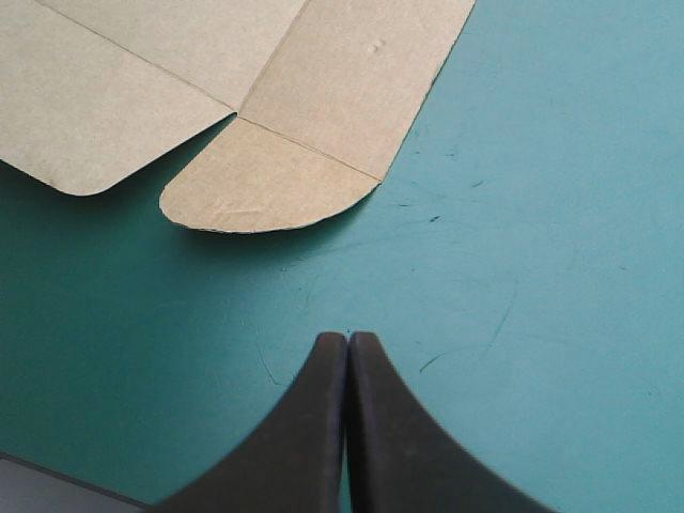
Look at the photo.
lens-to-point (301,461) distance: 2.8 inches.
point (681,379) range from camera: 8.6 inches.
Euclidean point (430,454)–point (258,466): 0.9 inches.
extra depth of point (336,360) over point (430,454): 1.1 inches.
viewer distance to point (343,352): 4.2 inches.
